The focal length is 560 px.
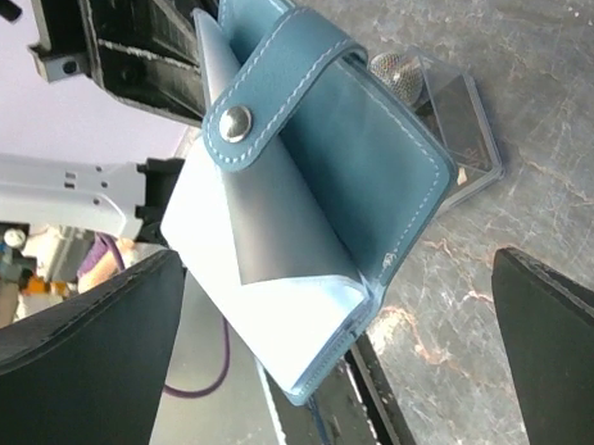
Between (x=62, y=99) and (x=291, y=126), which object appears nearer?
(x=291, y=126)

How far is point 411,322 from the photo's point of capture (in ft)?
1.420

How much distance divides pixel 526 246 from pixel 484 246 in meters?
0.034

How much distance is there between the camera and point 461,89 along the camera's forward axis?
406 millimetres

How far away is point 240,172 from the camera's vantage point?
162 mm

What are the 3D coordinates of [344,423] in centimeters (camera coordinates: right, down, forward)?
(4.2, 17.1, 47.7)

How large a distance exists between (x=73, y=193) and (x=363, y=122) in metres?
0.416

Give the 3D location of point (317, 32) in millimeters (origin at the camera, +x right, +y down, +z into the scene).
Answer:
(6, -51, 145)

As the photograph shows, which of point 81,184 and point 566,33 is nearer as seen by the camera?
point 566,33

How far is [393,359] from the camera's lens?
0.443m

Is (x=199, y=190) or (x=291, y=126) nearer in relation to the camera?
(x=291, y=126)

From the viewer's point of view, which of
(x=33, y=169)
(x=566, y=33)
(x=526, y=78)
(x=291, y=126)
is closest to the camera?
(x=291, y=126)

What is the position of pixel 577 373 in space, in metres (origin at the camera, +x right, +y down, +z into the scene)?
(0.049, 0.026, 0.094)

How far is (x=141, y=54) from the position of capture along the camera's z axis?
0.698ft

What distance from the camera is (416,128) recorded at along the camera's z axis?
15.0 centimetres

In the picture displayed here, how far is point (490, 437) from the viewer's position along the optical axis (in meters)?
0.357

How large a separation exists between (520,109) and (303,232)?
0.881ft

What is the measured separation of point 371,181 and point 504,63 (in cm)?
27.9

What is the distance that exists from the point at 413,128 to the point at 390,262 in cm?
4.6

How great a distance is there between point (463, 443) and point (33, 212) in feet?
1.321

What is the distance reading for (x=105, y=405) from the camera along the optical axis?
0.105 meters

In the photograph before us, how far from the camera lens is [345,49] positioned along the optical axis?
146 mm

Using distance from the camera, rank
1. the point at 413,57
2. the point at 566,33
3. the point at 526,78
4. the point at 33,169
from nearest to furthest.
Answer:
the point at 566,33, the point at 526,78, the point at 413,57, the point at 33,169
